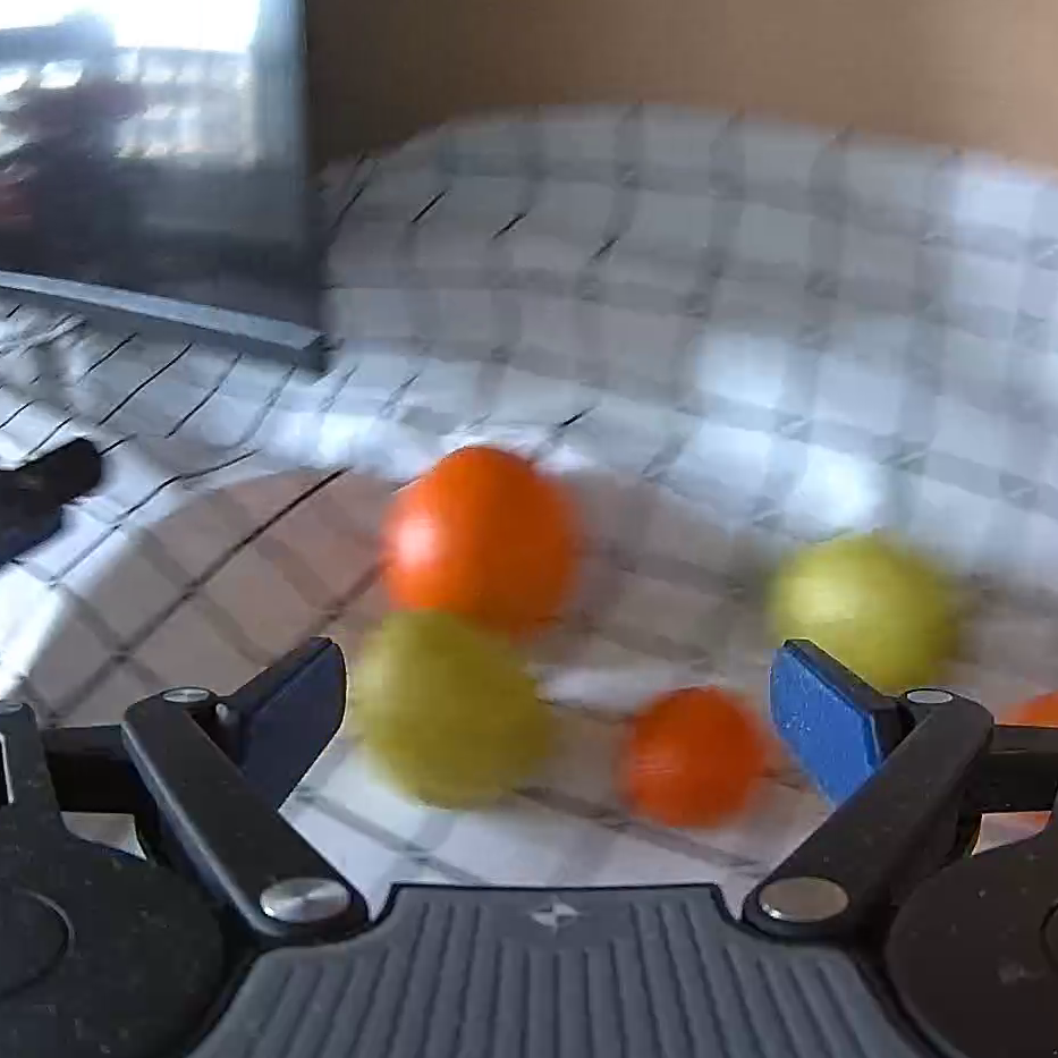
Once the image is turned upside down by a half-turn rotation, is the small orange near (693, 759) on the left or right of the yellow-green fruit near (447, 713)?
Left

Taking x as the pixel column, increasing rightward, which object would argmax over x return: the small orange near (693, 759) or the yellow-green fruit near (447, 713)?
The small orange

